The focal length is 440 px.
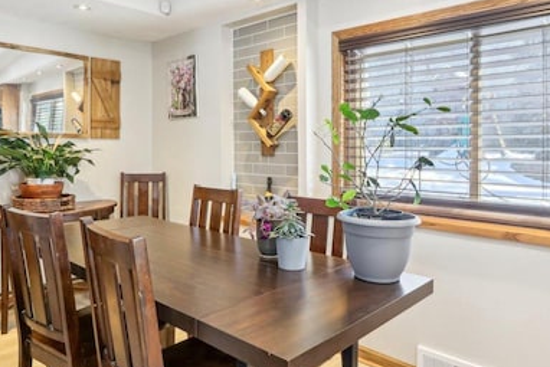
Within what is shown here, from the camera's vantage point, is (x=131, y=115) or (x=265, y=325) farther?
(x=131, y=115)

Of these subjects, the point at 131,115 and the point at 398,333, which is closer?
the point at 398,333

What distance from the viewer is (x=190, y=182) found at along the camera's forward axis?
12.8ft

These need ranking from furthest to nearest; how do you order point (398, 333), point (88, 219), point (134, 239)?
1. point (398, 333)
2. point (88, 219)
3. point (134, 239)

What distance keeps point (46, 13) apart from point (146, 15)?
767 millimetres

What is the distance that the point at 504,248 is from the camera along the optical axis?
2270 millimetres

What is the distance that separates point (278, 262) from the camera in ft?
5.88

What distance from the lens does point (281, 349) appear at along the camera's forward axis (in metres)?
1.12

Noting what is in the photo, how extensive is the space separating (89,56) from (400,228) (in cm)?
326

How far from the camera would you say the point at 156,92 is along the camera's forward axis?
13.8ft

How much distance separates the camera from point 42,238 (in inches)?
63.2

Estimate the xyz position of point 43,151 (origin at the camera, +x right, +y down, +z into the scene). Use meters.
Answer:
(-1.74, -0.24, 3.17)

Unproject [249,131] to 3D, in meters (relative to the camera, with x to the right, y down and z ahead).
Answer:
(-0.21, -0.42, 3.49)

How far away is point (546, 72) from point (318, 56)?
1.30 meters

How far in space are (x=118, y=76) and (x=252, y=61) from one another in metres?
1.39

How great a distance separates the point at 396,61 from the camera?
2.71 meters

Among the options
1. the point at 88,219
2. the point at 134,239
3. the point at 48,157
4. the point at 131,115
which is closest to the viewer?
the point at 134,239

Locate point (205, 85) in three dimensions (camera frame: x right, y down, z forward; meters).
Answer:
(-0.61, -0.84, 3.68)

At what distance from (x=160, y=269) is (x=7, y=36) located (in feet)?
8.65

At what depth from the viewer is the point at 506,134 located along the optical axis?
2335mm

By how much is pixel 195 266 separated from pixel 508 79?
1.81 m

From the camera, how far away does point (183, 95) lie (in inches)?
152
